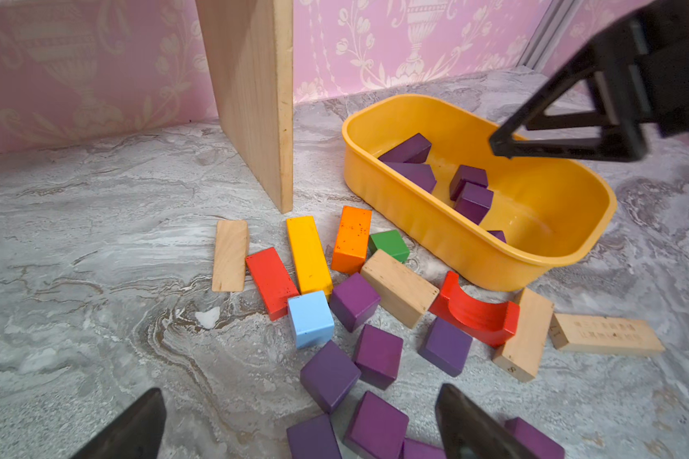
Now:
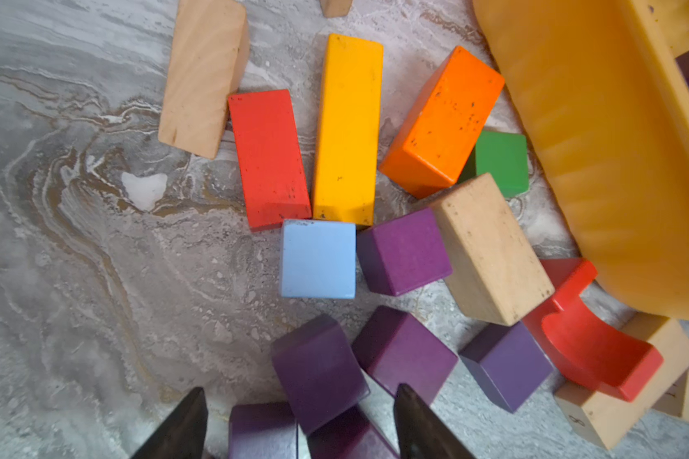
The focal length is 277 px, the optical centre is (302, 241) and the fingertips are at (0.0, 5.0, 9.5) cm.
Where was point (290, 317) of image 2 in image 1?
[307, 362]
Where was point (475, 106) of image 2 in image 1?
[361, 225]
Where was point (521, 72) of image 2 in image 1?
[380, 205]
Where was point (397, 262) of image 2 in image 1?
[351, 301]
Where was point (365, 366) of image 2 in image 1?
[353, 360]
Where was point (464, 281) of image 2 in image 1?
[394, 304]
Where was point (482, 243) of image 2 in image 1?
[389, 279]
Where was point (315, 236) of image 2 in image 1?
[304, 300]
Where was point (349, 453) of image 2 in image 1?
[360, 410]
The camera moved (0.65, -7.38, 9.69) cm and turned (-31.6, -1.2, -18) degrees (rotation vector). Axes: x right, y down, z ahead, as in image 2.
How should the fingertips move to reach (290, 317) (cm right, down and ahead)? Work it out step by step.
Same point in image 1: (307, 362)
Lens distortion: small
With the camera's turn undone = (307, 362) rotated by (31.6, 1.2, 18) degrees = (301, 201)
Disparity in y = 201 - 317 = -116 px
Pixels from centre = 201 - 241 = -40 px
Depth = (focal length · move down - pixels from centre · move ahead) / disparity = (277 · (-7.38) - (-40) · 9.69) / (-116) = (-2044.26 - (-387.6)) / (-116) = -1656.66 / (-116) = 14.3 cm
Right of the camera ≈ -0.6 cm
Down from the camera ≈ 3.6 cm
From the fingertips = (right, down, depth) - fingertips = (-0.6, 3.6, 14.3) - (0.0, 5.0, 9.5) = (-0.6, -1.4, 4.8) cm
Would the fingertips close on that exact spot? no
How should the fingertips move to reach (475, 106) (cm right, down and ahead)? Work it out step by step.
Same point in image 1: (361, 225)
Lens distortion: small
With the camera's turn undone = (361, 225) rotated by (31.6, 1.2, 18) degrees = (409, 77)
Disparity in x = 409 - 475 = -66 px
Pixels from centre = 409 - 302 = 107 px
Depth = (focal length · move right - pixels from centre · move ahead) / disparity = (277 · 0.65 - 107 · 9.69) / (-66) = (180.05 - 1036.83) / (-66) = -856.78 / (-66) = 13.0 cm
Right of the camera ≈ 8.2 cm
Down from the camera ≈ -5.9 cm
From the fingertips = (right, down, depth) - fingertips = (8.2, -5.9, 13.0) - (0.0, 5.0, 9.5) = (8.2, -10.9, 3.5) cm
Would the fingertips close on that exact spot? no
